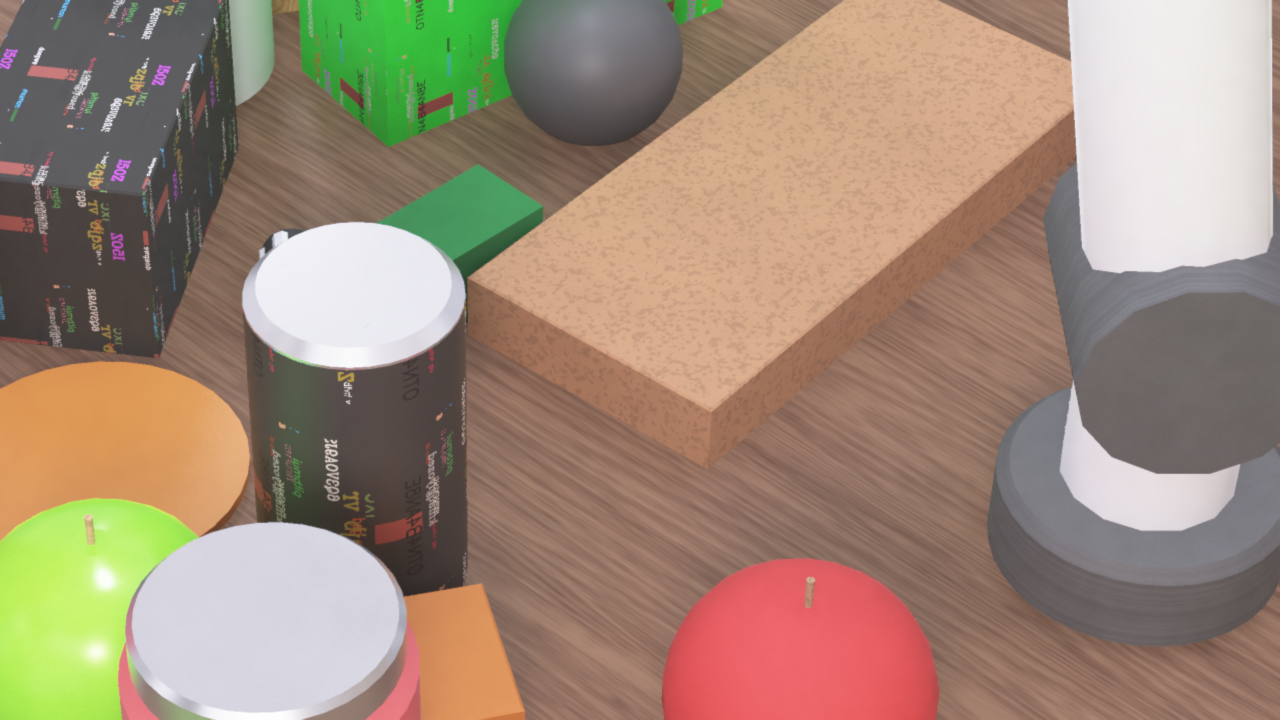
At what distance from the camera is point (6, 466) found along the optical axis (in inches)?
41.60

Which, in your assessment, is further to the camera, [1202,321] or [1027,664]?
[1027,664]

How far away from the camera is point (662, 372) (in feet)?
3.499

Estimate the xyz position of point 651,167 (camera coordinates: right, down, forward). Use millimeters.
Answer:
(4, -69, 1150)

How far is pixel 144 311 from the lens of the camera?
1.091m

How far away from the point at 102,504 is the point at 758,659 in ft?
0.660

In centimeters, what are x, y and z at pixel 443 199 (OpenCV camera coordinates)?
(-6.9, -5.6, 112.5)

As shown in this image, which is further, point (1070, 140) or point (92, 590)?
point (1070, 140)

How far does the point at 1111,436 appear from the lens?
3.156 ft

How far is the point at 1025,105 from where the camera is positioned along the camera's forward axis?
118.5 cm

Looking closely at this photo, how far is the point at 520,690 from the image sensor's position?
3.260 ft

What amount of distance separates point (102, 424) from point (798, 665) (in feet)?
0.940

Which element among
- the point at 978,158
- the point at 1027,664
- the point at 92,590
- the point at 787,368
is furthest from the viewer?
the point at 978,158

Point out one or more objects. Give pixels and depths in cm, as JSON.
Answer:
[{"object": "box", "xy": [780, 220], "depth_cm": 112.9}]

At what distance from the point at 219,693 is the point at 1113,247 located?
0.966 ft

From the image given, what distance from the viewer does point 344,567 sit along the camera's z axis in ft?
2.877

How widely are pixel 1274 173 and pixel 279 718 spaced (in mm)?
521

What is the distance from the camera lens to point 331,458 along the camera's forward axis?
951 mm
